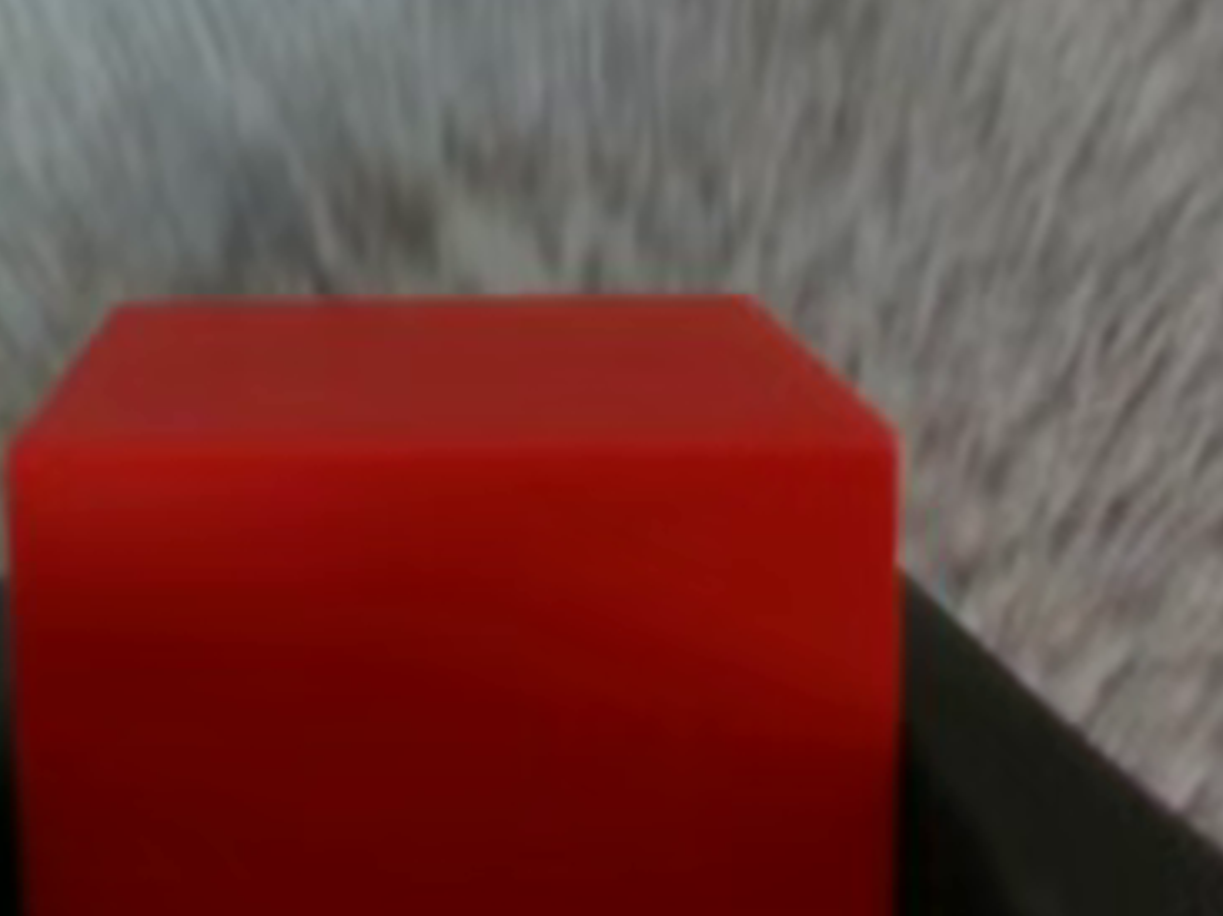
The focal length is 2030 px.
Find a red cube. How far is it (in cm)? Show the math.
Pixel: (456, 633)
Opposite edges: (15, 670), (897, 670)
Size in pixels = 897 - 15 = 882 px
Physical size ≈ 4.2 cm
Distance from the camera = focal length · physical size / size in pixels = 2030 · 4.2 / 882 = 9.7 cm
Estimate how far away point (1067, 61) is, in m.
0.140
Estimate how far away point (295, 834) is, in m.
0.098
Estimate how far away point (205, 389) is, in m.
0.106
